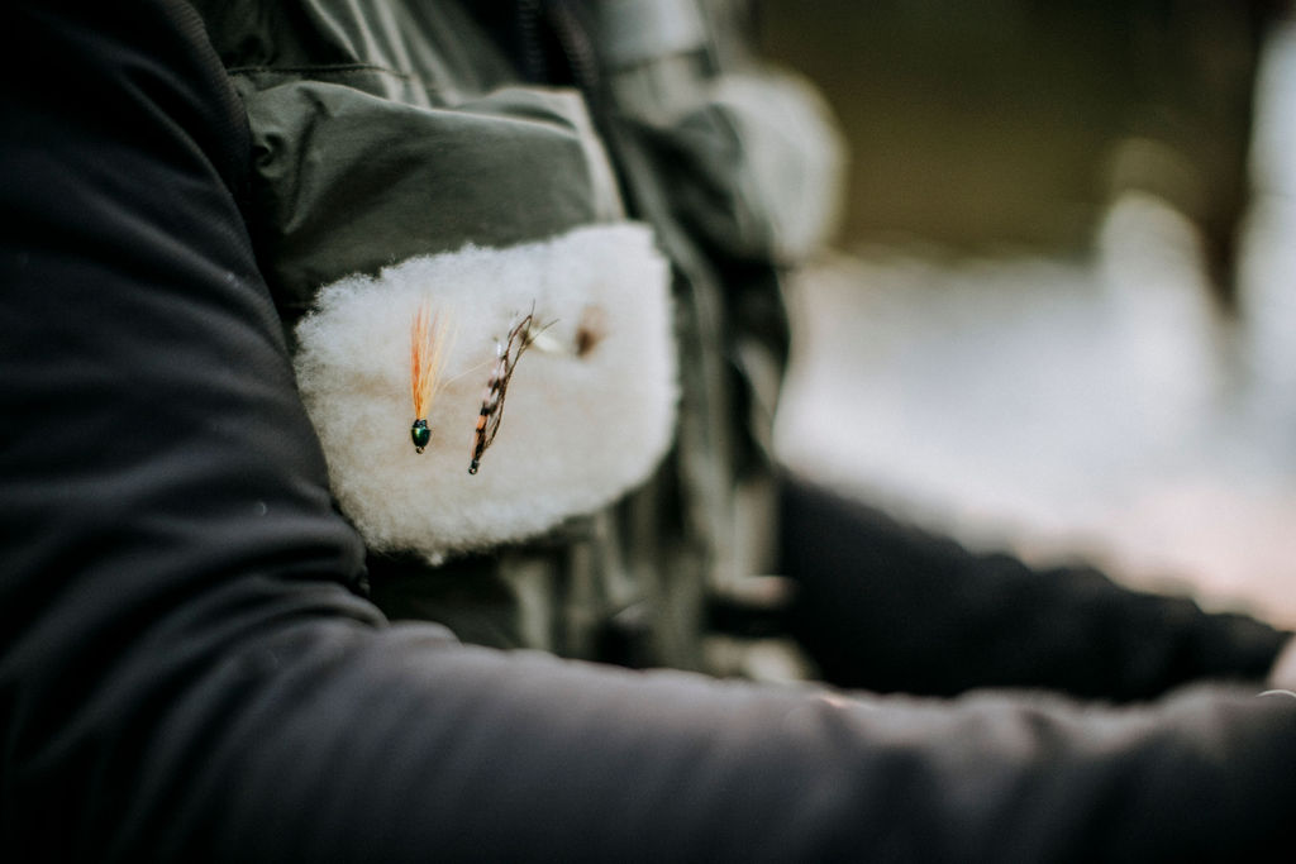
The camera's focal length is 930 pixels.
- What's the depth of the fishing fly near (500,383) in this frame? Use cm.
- 24.6 cm.
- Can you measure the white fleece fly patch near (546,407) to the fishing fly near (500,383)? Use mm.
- 21 mm.
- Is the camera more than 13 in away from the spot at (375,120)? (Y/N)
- N.
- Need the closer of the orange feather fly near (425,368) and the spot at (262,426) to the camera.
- The spot at (262,426).
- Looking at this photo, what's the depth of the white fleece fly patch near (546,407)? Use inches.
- 10.4 in.
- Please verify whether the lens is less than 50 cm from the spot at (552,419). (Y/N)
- Y.
